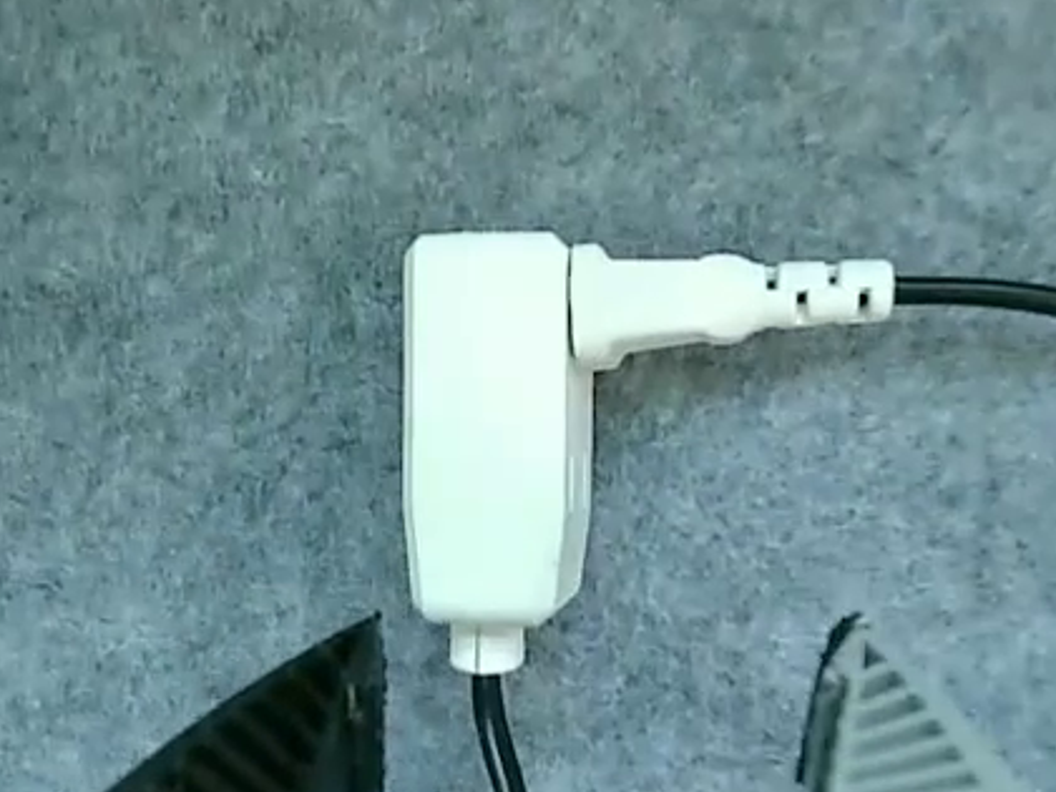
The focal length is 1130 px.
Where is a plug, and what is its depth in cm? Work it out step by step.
Pixel: (496, 385)
Edges: (495, 672), (500, 235)
Span in pixels = sqrt((500 - 495)^2 + (672 - 235)^2) = 437 px
Real span ≈ 5.4 cm
Distance from the camera = focal length * real span / span in pixels = 1130 * 5.4 / 437 = 14.0 cm
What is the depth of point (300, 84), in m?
0.17
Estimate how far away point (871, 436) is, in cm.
14.9
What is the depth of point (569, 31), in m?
0.16
